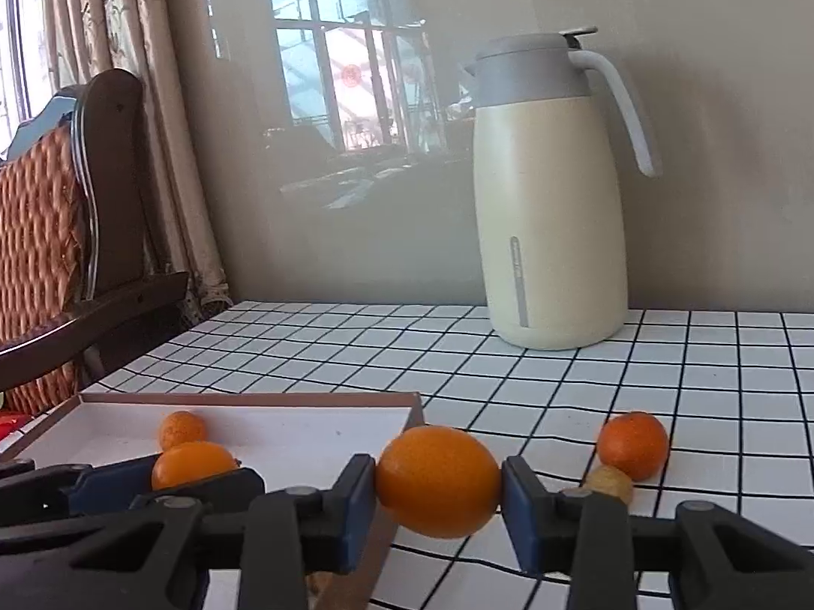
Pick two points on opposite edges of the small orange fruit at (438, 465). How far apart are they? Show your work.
Physical span ~ 2.7 cm
Edge pixels: (438, 426), (438, 537)
Apparent span = 537 - 426 = 111 px
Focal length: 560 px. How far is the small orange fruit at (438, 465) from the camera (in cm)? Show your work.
Depth = focal length * physical span / apparent span = 560 * 2.7 / 111 = 13.6 cm
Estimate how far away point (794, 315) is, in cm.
46.4
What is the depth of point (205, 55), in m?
0.71
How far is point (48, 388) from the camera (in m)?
0.75
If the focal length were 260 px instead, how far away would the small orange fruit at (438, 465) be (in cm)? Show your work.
Depth = focal length * physical span / apparent span = 260 * 2.7 / 111 = 6.3 cm
